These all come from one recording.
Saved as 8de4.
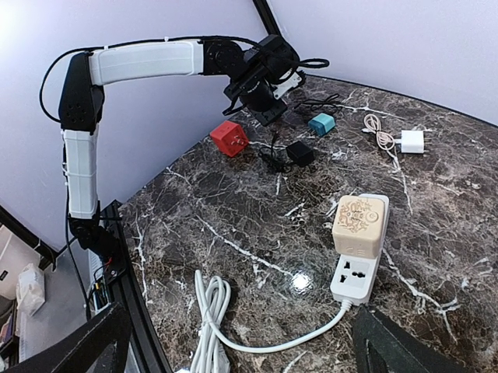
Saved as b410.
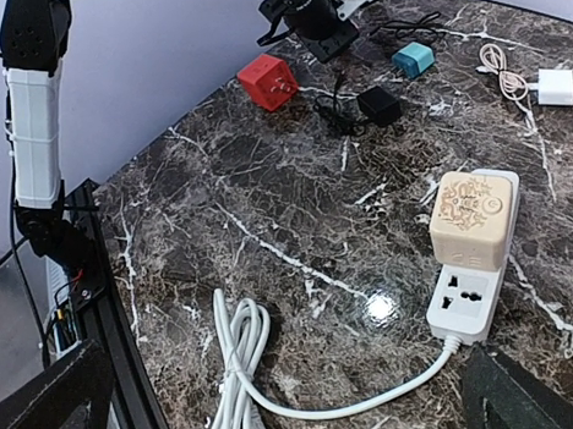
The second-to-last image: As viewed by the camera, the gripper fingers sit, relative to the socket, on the left.
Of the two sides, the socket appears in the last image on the right.
